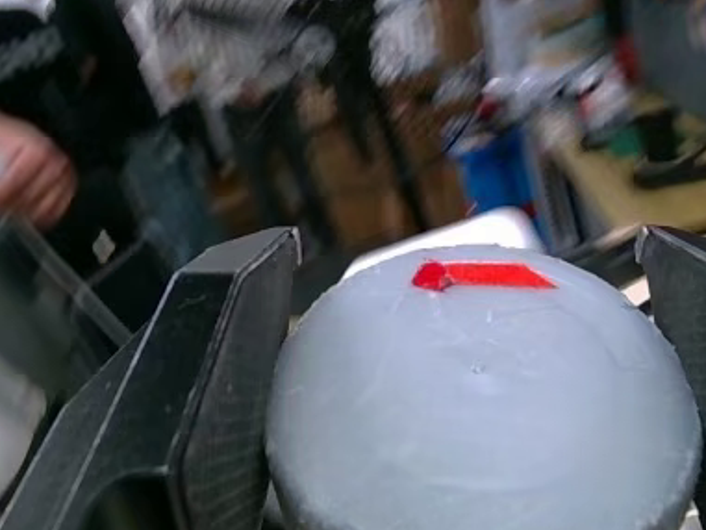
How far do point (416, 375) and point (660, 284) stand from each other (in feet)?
0.12

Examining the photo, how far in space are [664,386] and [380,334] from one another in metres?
0.03

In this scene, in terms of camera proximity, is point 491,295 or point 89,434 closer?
point 89,434

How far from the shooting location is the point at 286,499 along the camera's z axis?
0.247 feet

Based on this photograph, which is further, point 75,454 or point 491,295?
point 491,295

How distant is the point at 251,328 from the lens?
0.258 ft

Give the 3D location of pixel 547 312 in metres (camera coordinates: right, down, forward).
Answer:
(0.023, 0.005, 0.085)

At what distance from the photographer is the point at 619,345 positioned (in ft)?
0.27

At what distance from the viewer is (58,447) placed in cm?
6.4

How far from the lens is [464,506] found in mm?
67

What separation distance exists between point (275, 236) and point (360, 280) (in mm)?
12

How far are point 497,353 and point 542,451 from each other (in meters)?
0.01

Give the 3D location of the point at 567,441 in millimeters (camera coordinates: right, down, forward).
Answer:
(21, 17, 71)

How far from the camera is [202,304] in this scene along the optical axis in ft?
0.24

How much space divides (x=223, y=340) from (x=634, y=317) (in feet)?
0.16

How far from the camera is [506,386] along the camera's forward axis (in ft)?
0.25

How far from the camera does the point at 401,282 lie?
0.09 meters

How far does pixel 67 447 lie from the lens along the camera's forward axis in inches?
2.52

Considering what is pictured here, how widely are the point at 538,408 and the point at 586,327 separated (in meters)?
0.01

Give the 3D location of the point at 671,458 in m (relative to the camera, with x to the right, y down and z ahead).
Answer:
(0.031, 0.019, 0.070)
